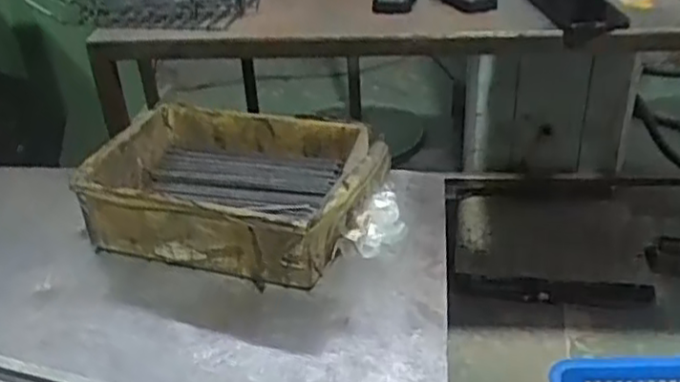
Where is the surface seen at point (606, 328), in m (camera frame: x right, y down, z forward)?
(0.567, 0.293, 1.506)

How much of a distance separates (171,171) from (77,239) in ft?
0.386

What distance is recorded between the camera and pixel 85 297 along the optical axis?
2.032 feet

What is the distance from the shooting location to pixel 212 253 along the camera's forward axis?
62.4 cm

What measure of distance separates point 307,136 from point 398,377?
0.289m

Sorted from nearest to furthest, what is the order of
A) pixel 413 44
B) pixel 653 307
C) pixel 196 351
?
pixel 196 351 < pixel 413 44 < pixel 653 307

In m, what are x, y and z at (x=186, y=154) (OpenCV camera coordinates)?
(-0.167, -0.040, 0.773)

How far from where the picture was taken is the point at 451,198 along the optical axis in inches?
75.05

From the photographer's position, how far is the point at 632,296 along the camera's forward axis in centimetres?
155.4

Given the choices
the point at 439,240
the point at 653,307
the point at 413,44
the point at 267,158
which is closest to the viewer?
the point at 439,240

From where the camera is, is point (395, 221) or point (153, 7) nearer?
point (395, 221)

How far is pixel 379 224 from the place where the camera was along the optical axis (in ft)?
2.176

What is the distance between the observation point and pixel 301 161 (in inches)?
28.93

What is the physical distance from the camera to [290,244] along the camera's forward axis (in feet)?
1.911

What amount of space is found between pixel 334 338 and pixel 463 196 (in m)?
1.359

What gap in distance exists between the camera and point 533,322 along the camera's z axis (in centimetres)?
151.5

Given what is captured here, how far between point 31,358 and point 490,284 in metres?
1.165

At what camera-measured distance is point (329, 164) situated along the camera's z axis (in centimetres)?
71.5

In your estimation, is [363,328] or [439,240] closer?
[363,328]

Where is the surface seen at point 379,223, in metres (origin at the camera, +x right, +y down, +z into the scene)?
(0.037, 0.031, 0.664)

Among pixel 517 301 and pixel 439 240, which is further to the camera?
pixel 517 301

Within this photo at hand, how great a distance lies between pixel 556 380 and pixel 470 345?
0.425 m

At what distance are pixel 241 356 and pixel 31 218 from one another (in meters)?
0.331
